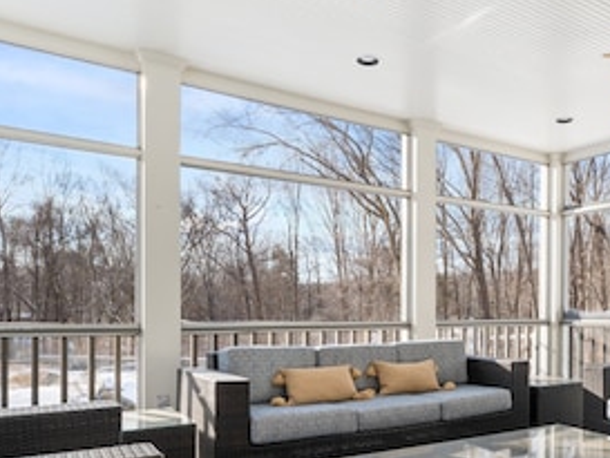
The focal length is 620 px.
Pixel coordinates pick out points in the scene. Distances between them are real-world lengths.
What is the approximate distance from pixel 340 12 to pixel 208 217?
192 centimetres

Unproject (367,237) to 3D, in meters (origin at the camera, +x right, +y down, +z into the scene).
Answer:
(0.60, 0.10, 5.71)

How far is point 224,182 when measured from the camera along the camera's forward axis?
520cm

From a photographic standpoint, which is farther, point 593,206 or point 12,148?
point 593,206

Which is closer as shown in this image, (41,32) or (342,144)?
(41,32)

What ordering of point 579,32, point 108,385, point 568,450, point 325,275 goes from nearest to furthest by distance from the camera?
point 568,450, point 579,32, point 108,385, point 325,275

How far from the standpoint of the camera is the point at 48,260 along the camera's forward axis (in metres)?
4.55

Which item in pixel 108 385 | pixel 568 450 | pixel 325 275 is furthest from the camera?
pixel 325 275

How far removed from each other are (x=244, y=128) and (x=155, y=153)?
818mm

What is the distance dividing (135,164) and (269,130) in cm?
113

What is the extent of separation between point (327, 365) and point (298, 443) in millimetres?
816

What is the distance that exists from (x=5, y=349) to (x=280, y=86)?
2.74m

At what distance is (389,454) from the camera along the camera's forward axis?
2.86 meters

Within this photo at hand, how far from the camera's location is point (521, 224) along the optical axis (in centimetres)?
665

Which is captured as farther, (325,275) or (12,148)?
(325,275)

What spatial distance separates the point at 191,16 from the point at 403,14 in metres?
1.30

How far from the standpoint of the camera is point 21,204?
179 inches

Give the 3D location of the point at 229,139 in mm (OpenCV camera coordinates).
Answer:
(-541, -664, 5244)

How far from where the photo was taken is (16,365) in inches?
174

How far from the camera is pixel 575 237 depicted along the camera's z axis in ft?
21.3

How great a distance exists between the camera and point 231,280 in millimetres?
5120

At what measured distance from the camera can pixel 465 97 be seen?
5.21 meters

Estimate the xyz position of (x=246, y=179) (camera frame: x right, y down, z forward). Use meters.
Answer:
(-0.42, -0.36, 5.28)
